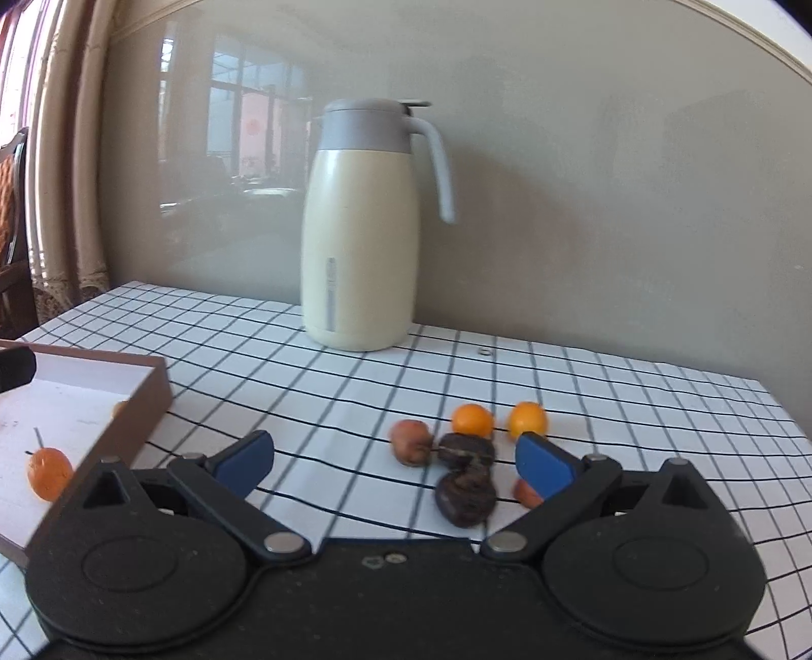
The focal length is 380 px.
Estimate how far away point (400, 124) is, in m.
0.336
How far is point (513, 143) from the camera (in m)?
0.407
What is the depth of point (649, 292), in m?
0.432
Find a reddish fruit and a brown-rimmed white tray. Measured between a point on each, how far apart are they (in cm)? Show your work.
Reddish fruit: at (410, 440), depth ≈ 26.1 cm
Brown-rimmed white tray: at (152, 391), depth ≈ 26.4 cm
Difference across the image ≈ 21.3 cm
Depth difference = 26.4 - 26.1 = 0.3 cm
Straight-line distance = √(difference across the image² + depth difference²) = √(21.3² + 0.3²) = 21.3 cm
